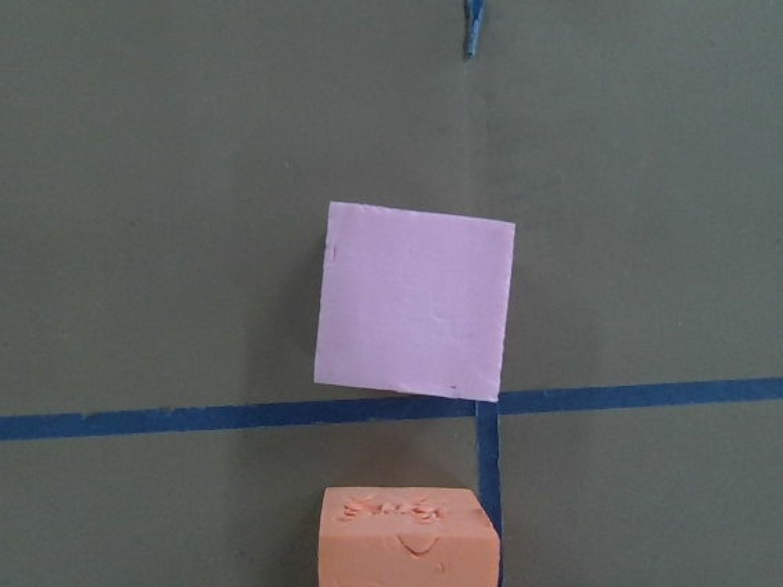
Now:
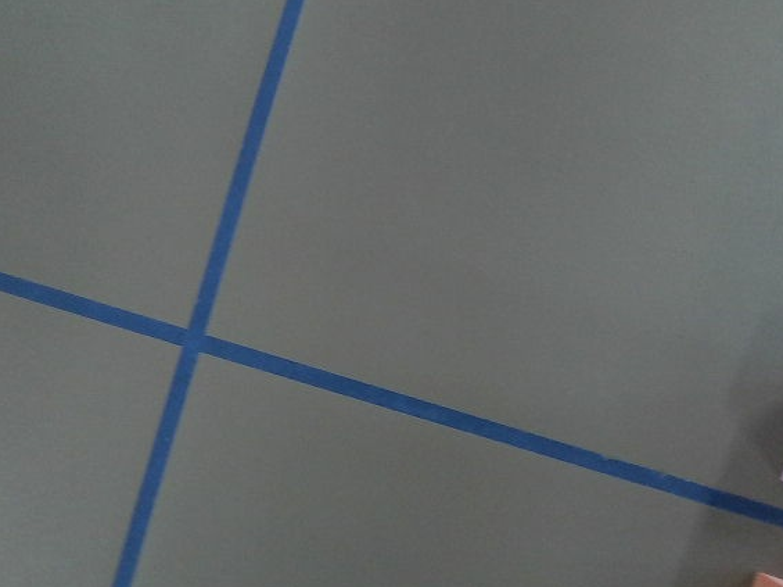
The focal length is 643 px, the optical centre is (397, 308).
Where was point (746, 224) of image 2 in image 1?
[176, 45]
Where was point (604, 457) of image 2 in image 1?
[82, 413]
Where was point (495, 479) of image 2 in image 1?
out of view
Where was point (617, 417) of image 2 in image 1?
[82, 355]
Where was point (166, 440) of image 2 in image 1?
out of view
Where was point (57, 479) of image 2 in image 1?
out of view
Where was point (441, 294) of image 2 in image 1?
out of view
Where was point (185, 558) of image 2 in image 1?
out of view
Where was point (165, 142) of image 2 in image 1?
out of view
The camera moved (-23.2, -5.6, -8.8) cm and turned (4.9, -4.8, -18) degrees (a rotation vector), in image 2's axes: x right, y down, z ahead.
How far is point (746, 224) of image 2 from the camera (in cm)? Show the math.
Same point in image 1: (176, 45)
Lens distortion: small
With the camera's turn undone = (176, 45) rotated by (-4.9, 4.8, 18) degrees = (318, 67)
Disparity in x = 318 - 746 = -428 px
Pixels from centre = 318 - 397 = -79 px
Depth = (focal length × move right - pixels from centre × move ahead) / disparity = (643 × (-23.2) - (-79) × (-8.8)) / (-428) = (-14917.6 - 695.2) / (-428) = -15612.8 / (-428) = 36.5 cm
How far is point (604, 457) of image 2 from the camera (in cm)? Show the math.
Same point in image 1: (82, 413)
Lens distortion: small
With the camera's turn undone = (82, 413) rotated by (-4.9, 4.8, 18) degrees = (118, 372)
Disparity in x = 118 - 604 = -486 px
Pixels from centre = 118 - 397 = -279 px
Depth = (focal length × move right - pixels from centre × move ahead) / disparity = (643 × (-23.2) - (-279) × (-8.8)) / (-486) = (-14917.6 - 2455.2) / (-486) = -17372.8 / (-486) = 35.7 cm
